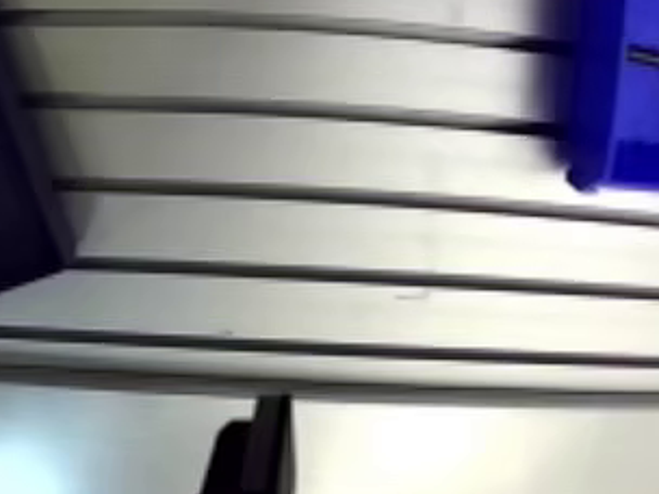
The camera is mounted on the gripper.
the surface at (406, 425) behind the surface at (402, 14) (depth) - 0.073 m
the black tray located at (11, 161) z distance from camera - 0.469 m
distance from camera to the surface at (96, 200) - 0.485 m
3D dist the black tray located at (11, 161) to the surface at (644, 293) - 0.406 m
